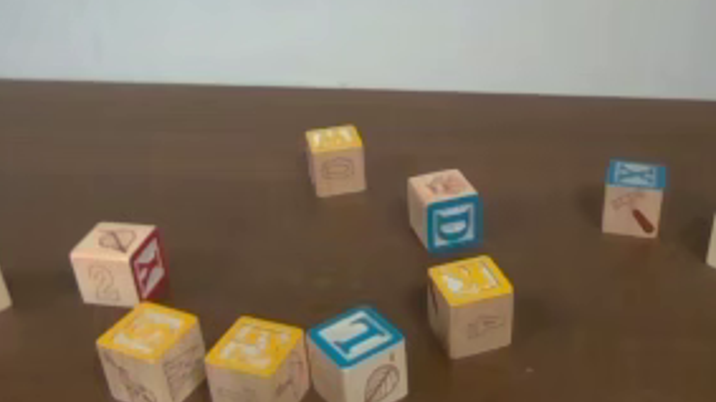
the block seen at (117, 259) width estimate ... 4.3 centimetres
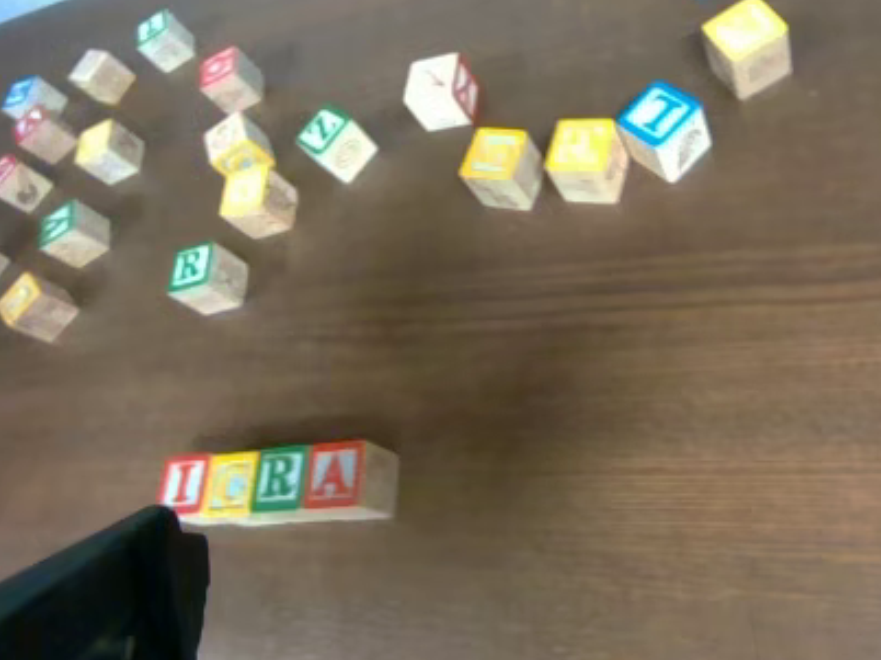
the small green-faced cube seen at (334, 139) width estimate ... 4.1 centimetres
